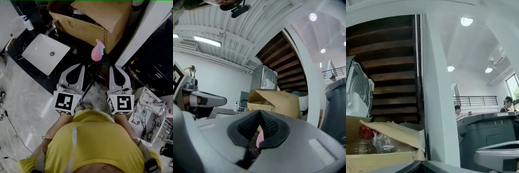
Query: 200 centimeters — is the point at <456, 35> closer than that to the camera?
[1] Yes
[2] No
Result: [2] No
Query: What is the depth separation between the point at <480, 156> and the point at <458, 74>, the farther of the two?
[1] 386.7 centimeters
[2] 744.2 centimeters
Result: [2] 744.2 centimeters
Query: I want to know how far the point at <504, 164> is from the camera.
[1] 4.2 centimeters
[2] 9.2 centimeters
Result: [2] 9.2 centimeters
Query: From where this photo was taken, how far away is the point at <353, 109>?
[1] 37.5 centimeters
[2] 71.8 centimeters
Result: [2] 71.8 centimeters
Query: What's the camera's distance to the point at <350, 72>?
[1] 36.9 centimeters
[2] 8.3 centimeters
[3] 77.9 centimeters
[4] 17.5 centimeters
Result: [3] 77.9 centimeters
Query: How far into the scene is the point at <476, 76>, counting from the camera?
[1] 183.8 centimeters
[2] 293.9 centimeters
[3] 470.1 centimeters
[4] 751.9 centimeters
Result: [4] 751.9 centimeters
